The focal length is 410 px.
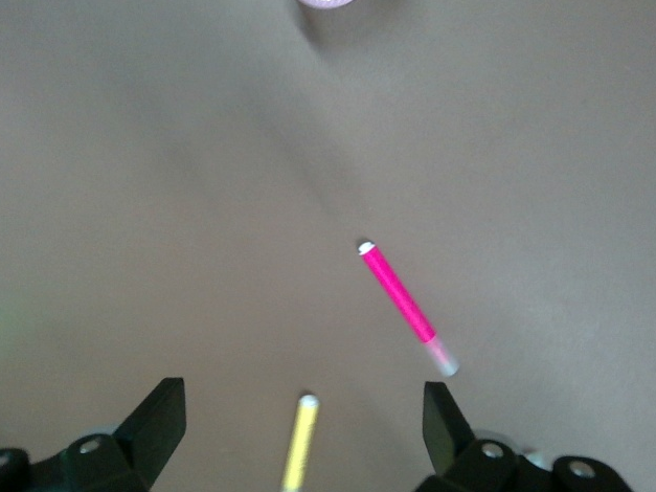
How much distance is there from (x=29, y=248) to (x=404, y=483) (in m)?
0.437

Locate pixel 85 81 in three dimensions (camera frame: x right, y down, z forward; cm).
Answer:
(-22.3, -15.1, 37.2)

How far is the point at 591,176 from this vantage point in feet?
0.995

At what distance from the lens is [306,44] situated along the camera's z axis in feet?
1.080

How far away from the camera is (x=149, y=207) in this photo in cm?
38.0

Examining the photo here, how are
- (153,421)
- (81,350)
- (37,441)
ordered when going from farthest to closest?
(37,441) > (81,350) > (153,421)

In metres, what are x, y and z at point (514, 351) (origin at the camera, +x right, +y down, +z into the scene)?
(0.155, 0.088, 0.334)

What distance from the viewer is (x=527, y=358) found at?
13.10 inches

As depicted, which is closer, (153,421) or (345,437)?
(153,421)

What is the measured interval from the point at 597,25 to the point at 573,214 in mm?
134

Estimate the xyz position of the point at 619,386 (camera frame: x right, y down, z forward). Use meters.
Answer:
(0.236, 0.114, 0.321)

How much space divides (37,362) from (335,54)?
43.9 cm

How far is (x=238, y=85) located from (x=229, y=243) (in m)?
0.137

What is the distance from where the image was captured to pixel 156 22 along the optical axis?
35.1 cm

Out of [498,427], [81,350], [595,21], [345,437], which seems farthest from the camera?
[81,350]

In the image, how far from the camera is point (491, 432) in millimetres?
348

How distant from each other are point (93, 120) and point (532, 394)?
0.460 meters

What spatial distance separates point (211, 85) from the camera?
350 millimetres

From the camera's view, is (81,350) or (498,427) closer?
(498,427)

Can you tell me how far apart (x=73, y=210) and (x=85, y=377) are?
6.93 inches

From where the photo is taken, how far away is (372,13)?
31.6cm

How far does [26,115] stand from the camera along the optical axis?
390 mm
